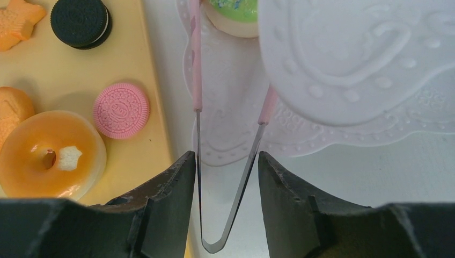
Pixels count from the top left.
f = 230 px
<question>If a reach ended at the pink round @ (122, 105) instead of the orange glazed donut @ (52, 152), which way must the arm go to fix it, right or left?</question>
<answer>left</answer>
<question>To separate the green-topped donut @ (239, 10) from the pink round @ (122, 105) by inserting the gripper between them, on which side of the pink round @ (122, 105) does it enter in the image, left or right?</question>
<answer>right</answer>
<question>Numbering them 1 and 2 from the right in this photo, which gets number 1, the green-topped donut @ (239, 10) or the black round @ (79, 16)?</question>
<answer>the green-topped donut</answer>
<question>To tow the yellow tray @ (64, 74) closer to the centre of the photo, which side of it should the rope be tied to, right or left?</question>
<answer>right</answer>
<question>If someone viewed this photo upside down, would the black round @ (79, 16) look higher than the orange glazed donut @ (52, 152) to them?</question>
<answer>no</answer>
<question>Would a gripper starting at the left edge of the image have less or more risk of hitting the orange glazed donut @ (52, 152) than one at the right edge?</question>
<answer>more</answer>
